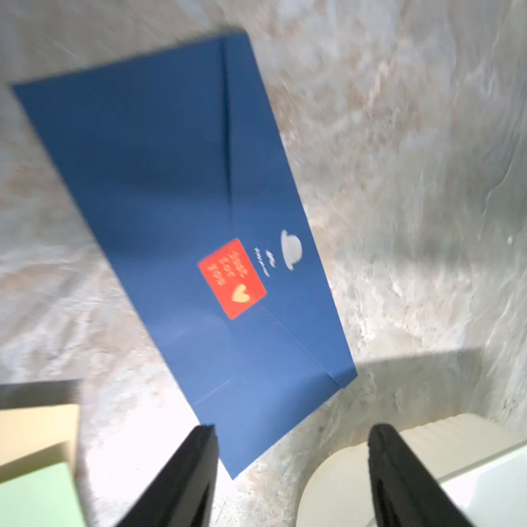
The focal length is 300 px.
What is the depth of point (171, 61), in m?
0.143
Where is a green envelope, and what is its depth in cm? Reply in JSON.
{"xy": [36, 500], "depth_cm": 13.6}
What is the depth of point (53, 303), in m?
0.135
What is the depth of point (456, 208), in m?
0.258
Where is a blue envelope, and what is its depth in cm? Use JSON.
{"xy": [156, 128], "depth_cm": 14.4}
